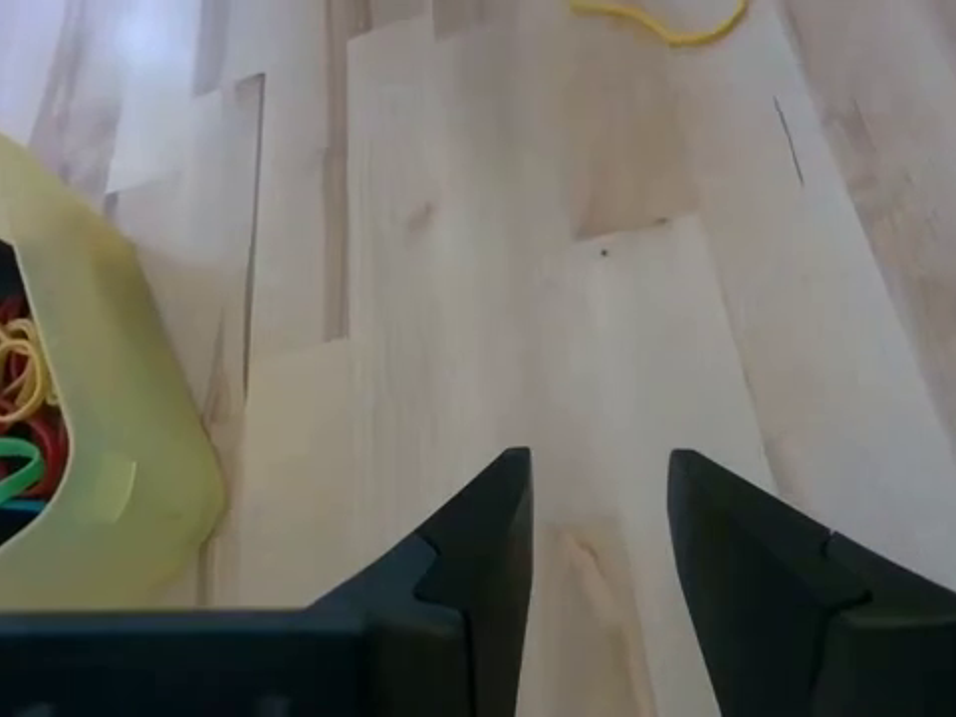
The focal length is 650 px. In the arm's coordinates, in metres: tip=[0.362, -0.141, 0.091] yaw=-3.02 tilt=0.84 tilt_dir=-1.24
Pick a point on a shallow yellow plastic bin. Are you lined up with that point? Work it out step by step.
Shallow yellow plastic bin: pixel (114, 536)
Spot straight below the gripper: (647, 560)
Error right in the image ≈ -0.147 m
Error up in the image ≈ 0.007 m
Image right, in the arm's axes = (cos(yaw), sin(yaw)) = (cos(-3.02), sin(-3.02)) = (-0.993, -0.121)
Image up, in the arm's axes = (-sin(yaw), cos(yaw)) = (0.121, -0.993)
Move = error right · image right + error up · image up = -0.147 · (-0.993, -0.121) + 0.007 · (0.121, -0.993) = (0.147, 0.011) m
Target = tip + move = (0.362, -0.141) + (0.147, 0.011) = (0.509, -0.130) m
Distance to move = √(0.147² + 0.011²) = 0.147 m
Lined up (within 0.02 m)? 0.147 ≥ 0.02, so no
